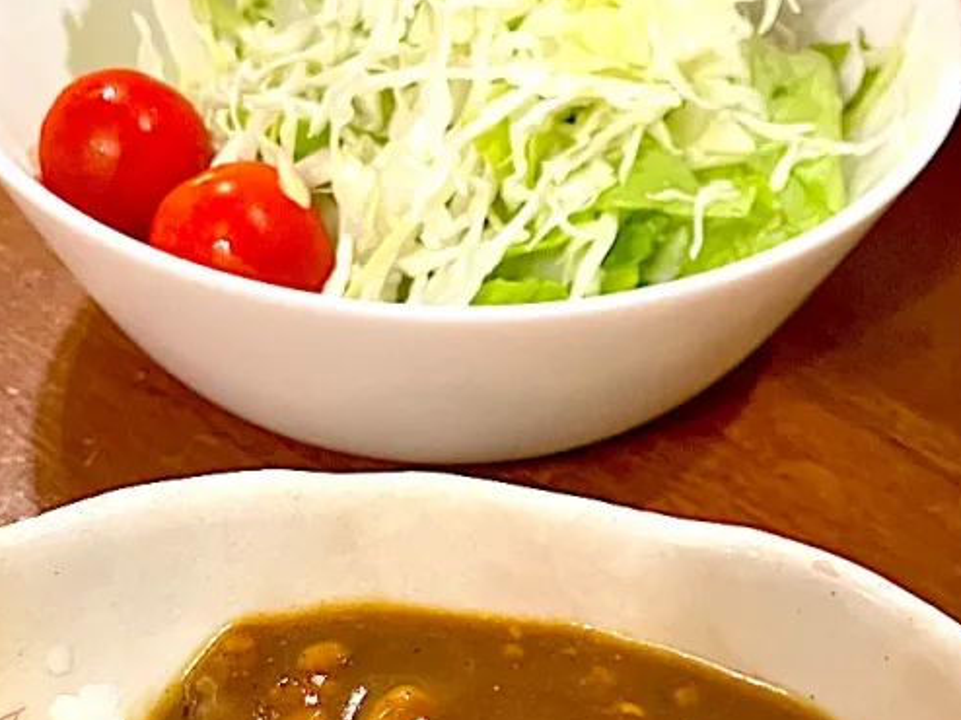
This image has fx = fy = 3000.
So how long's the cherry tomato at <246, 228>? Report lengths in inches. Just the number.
1.1
